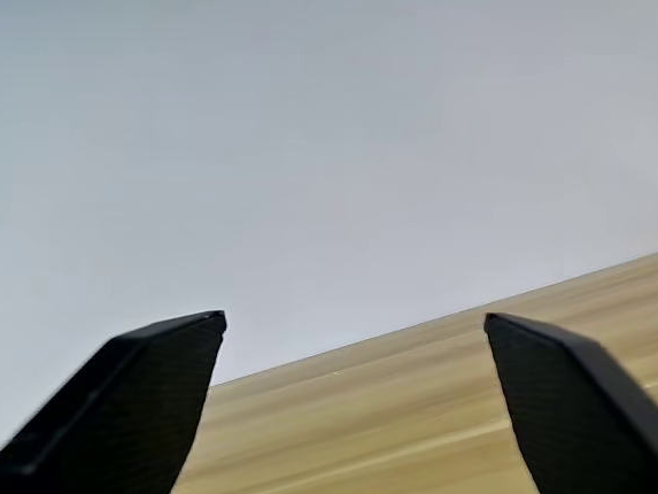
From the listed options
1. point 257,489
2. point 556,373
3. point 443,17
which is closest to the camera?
point 556,373

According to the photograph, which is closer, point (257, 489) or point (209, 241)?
point (257, 489)

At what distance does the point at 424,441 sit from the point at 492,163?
1.407ft

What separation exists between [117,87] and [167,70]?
0.08 metres

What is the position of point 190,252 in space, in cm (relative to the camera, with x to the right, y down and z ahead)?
(-22.6, 1.0, 58.4)

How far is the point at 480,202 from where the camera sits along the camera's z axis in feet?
1.81

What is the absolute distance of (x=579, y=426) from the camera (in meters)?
0.06

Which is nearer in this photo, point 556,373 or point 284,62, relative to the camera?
point 556,373

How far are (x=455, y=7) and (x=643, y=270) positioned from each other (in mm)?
490

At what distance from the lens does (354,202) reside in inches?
22.15

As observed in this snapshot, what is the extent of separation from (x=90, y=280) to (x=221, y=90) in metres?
0.37

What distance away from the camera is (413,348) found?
511 millimetres

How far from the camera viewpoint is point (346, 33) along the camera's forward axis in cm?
54.0

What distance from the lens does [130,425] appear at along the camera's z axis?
6.0 cm

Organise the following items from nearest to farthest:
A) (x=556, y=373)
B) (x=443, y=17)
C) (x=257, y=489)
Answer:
(x=556, y=373) → (x=257, y=489) → (x=443, y=17)

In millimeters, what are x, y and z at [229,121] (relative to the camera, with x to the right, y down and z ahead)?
(-151, -189, 559)

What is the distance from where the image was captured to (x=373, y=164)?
1.822ft

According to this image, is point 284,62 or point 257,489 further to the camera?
point 284,62

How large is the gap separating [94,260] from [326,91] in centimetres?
45.3

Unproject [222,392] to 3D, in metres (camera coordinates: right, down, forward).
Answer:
(-0.181, 0.247, 0.582)

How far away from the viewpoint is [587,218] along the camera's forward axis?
0.55 meters

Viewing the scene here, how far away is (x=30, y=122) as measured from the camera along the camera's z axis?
56.5cm

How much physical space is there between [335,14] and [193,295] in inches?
19.05
